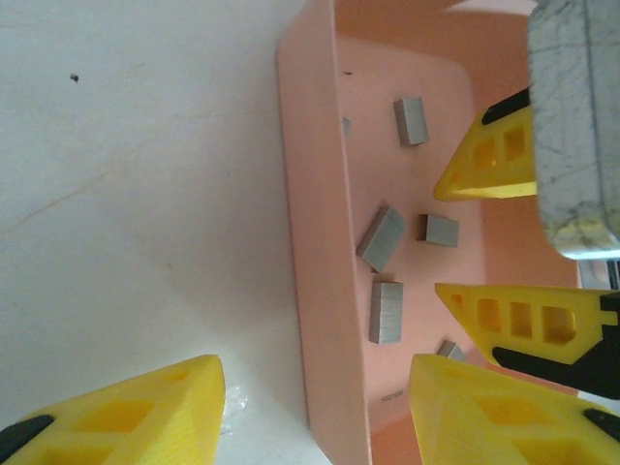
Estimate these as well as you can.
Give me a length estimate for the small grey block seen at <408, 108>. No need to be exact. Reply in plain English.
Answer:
The longest side of the small grey block seen at <408, 108> is approximately 20 millimetres.
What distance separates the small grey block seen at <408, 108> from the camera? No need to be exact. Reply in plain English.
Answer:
The z-distance from the camera to the small grey block seen at <408, 108> is 165 millimetres.
